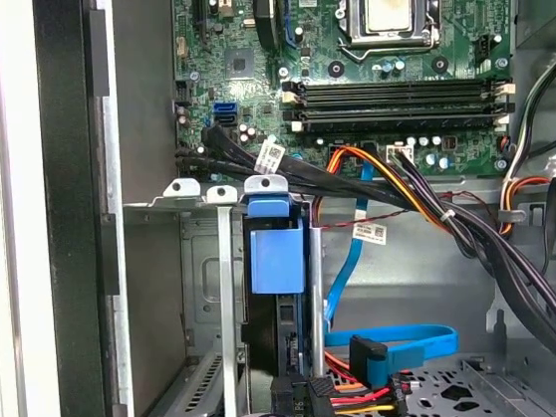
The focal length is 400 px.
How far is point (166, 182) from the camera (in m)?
0.269
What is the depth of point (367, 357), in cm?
16.9
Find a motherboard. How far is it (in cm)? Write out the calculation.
Pixel: (313, 77)
Edge pixels: (174, 88), (513, 88)
Apparent span = 513 - 174 = 339 px
Actual span: about 23.9 cm
Depth = focal length * actual span / apparent span = 400 * 23.9 / 339 = 28.2 cm
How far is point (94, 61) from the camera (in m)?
0.147
